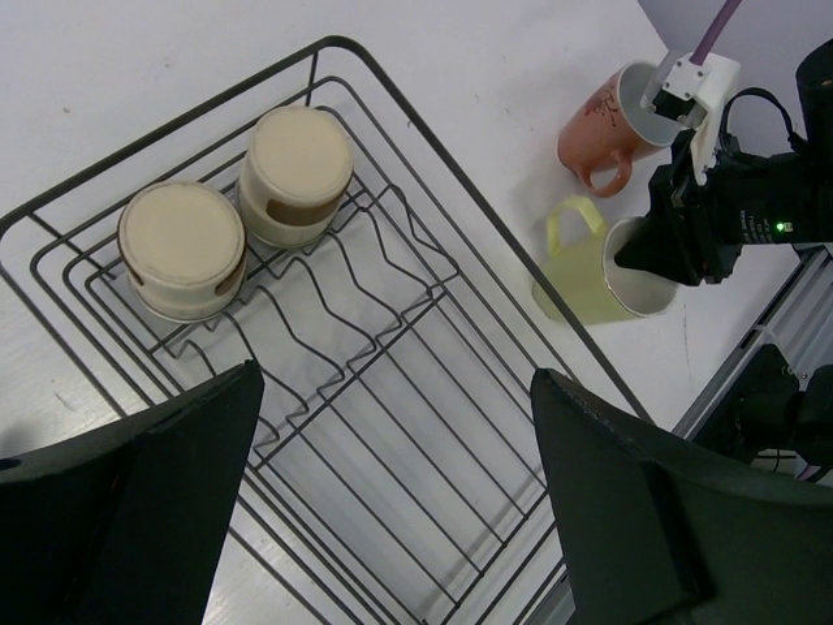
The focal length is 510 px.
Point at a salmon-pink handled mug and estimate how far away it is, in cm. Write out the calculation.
Pixel: (612, 130)
Endpoints: (592, 97), (647, 154)
Span in pixels = √((647 − 592)² + (154 − 97)²) = 79 px
Physical span ≈ 7.3 cm
Depth = focal length × physical span ÷ span in pixels = 510 × 7.3 ÷ 79 = 47.1 cm
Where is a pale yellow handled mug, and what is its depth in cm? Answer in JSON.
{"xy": [603, 292], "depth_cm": 40.3}
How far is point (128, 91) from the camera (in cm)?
38.5
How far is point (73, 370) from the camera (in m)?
0.348
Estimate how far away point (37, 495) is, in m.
0.064
